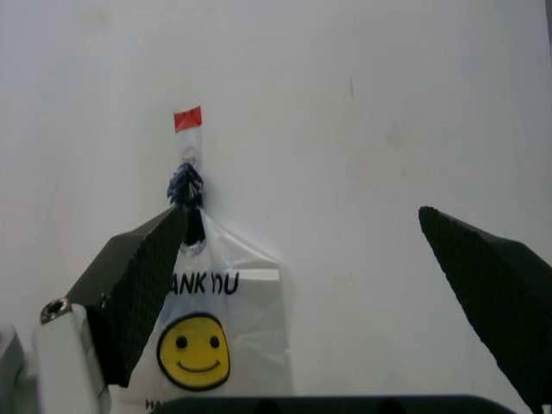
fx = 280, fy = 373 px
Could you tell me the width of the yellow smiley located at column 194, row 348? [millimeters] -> about 118mm
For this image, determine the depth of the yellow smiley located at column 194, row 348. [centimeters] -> about 44.0cm
